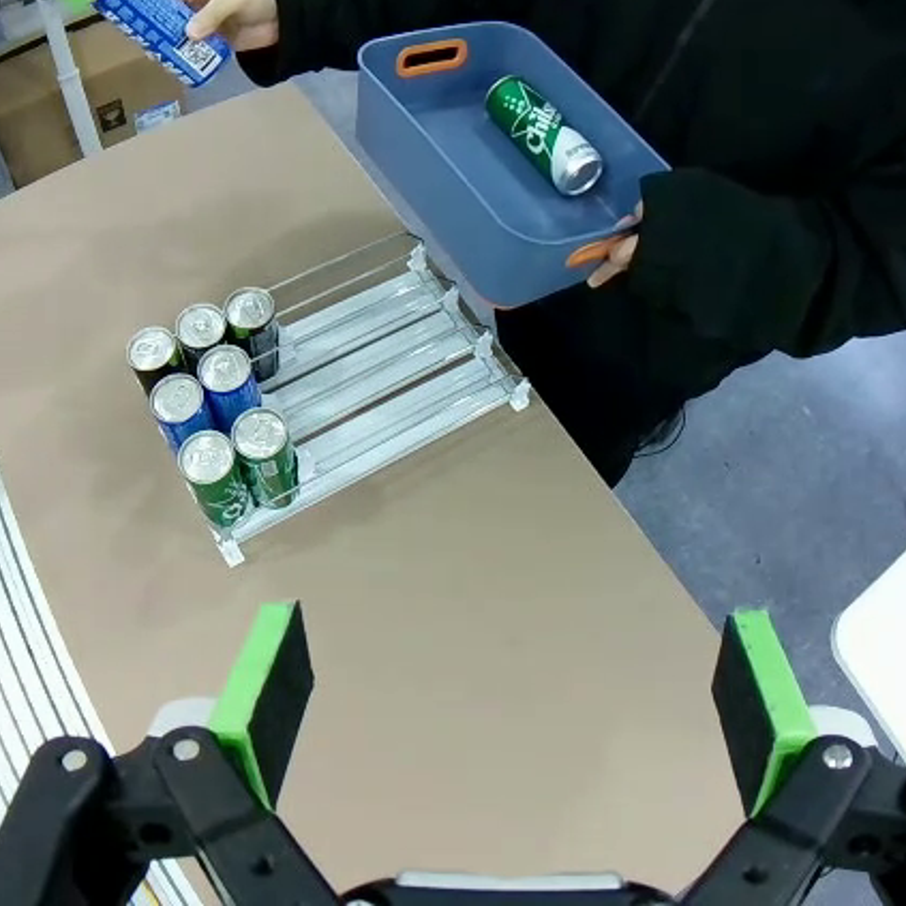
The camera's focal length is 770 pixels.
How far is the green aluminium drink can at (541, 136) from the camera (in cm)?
74.0
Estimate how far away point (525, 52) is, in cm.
72.3
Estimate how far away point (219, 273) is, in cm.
91.4
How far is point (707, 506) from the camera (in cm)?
185.7
